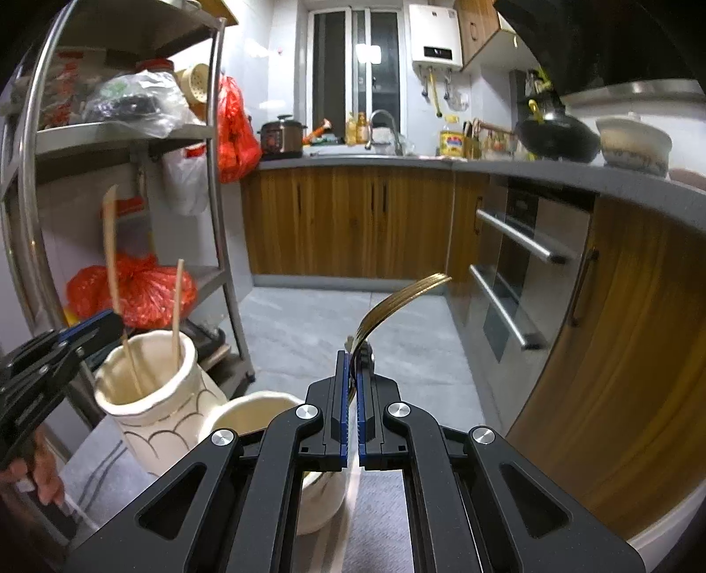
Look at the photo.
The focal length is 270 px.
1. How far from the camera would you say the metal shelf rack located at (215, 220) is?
69.6 centimeters
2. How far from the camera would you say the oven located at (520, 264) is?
61.8 centimeters
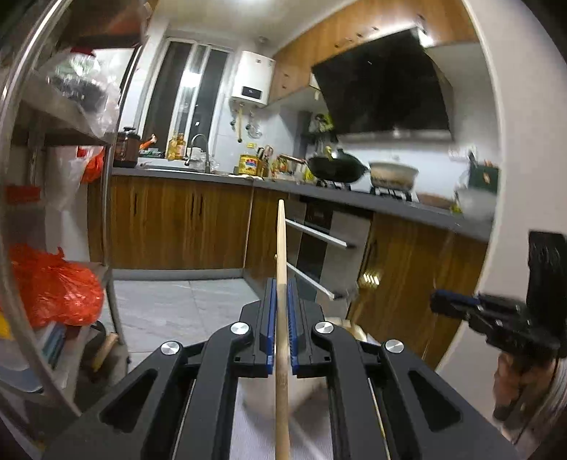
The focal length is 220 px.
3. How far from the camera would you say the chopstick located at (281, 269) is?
13.6 centimeters
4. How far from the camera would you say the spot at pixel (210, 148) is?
195.6 centimeters
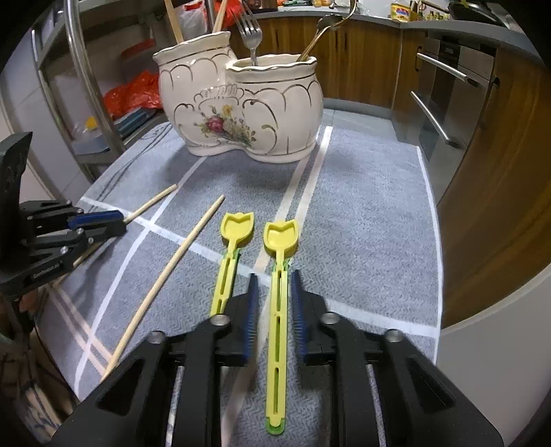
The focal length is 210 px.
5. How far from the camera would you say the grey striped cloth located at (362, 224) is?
15.1 centimeters
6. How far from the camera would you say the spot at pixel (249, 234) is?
14.8 centimeters
